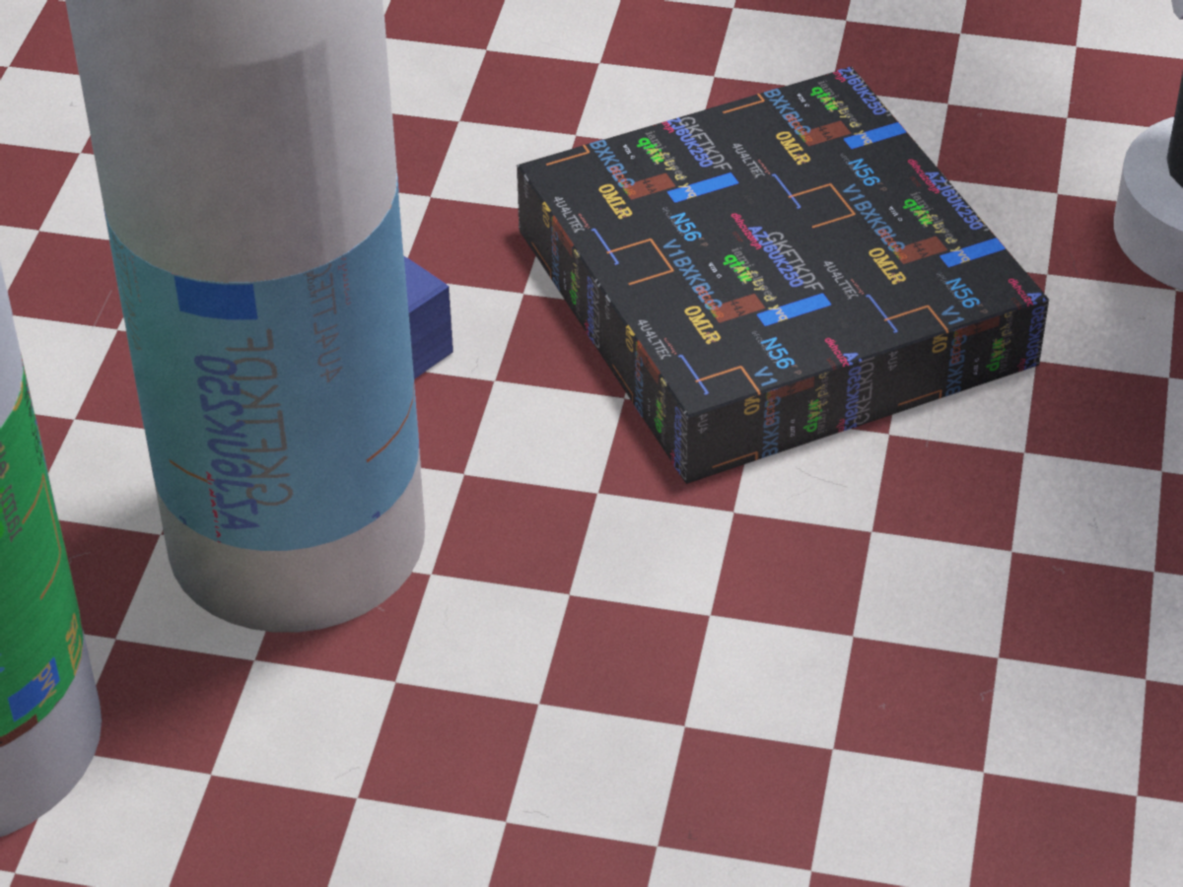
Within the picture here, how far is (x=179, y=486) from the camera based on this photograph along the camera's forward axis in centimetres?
84.8

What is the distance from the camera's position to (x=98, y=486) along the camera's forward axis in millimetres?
929

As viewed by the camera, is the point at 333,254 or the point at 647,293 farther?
the point at 647,293

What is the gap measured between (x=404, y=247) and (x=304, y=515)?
0.199m

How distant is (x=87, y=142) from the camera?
41.82 inches

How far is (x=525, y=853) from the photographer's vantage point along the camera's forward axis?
0.818 meters

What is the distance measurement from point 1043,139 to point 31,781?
48.0cm

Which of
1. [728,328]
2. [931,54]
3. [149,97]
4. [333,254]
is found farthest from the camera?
[931,54]

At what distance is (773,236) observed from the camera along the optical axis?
0.966m

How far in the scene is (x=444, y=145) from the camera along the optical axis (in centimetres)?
105.8

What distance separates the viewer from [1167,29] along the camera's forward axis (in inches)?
43.57

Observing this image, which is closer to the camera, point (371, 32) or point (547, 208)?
point (371, 32)

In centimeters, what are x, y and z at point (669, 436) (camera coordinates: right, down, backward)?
(2.7, -0.3, -92.6)

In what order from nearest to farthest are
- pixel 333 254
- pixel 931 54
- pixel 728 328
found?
pixel 333 254, pixel 728 328, pixel 931 54

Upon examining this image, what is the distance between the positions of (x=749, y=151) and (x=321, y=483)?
9.85 inches

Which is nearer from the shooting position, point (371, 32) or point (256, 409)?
point (371, 32)

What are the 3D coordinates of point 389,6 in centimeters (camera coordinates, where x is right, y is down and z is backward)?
(-8.5, -18.4, -112.3)

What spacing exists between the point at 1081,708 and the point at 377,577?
0.232 metres

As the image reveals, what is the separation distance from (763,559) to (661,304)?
102 mm

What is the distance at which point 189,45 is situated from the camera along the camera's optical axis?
71.4 cm

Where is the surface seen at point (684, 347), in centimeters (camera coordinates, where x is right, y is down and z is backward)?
(3.2, -3.3, -92.6)

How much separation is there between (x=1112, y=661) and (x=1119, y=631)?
0.014m

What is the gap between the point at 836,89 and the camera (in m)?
1.026
